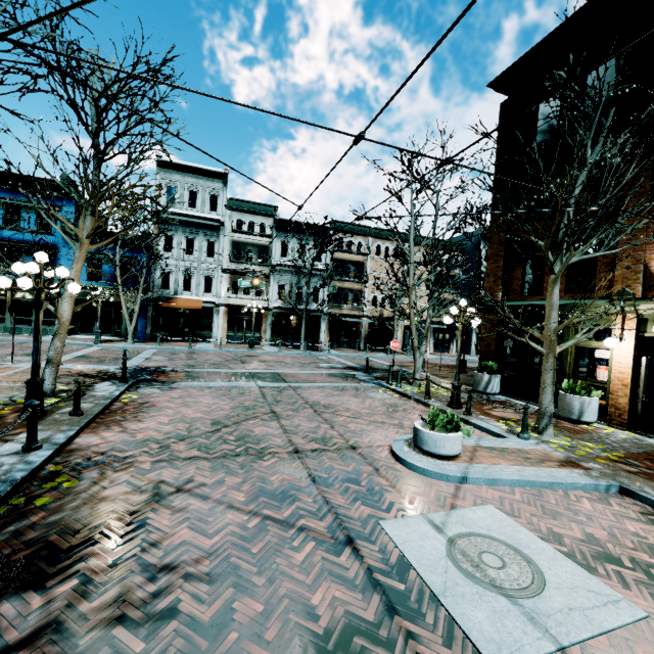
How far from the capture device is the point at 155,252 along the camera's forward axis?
25922 mm

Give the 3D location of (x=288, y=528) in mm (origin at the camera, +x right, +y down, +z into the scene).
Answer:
(-511, 2693, 4363)

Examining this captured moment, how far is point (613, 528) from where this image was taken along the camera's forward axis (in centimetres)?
492

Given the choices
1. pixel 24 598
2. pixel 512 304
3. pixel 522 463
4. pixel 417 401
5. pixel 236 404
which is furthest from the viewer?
pixel 512 304

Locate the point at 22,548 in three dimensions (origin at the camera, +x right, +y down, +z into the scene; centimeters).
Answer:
(-343, 249, 369)

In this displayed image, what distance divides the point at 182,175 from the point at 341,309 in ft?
55.7

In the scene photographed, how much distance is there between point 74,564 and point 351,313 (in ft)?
94.2

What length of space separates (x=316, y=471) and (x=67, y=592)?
370 centimetres

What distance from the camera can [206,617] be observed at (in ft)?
9.87

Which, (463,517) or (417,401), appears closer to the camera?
(463,517)

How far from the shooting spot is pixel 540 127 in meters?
13.2

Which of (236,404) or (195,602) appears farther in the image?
(236,404)

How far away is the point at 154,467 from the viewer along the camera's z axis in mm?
5758

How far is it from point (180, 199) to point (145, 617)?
28.2 meters

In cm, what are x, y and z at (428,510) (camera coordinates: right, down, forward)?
(157, 283, 505)

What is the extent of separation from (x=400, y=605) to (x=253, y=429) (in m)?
5.34

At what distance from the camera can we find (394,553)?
4.04m

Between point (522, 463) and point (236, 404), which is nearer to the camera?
point (522, 463)

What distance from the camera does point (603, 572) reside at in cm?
397

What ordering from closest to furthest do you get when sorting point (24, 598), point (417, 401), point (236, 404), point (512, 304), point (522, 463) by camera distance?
1. point (24, 598)
2. point (522, 463)
3. point (236, 404)
4. point (417, 401)
5. point (512, 304)

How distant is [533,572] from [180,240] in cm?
2854

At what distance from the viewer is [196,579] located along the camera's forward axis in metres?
3.43

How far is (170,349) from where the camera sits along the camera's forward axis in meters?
22.0
